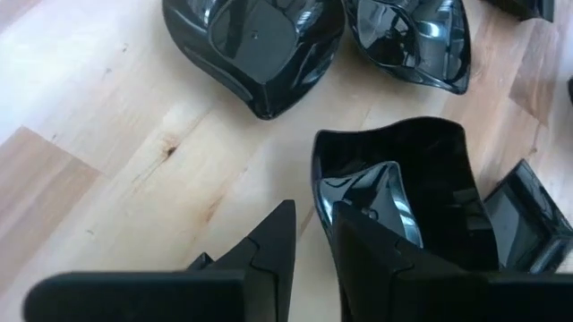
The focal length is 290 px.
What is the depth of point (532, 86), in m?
0.217
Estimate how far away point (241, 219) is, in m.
0.148
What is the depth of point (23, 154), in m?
0.131
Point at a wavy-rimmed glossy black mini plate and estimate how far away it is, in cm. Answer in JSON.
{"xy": [410, 34], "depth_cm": 17.3}
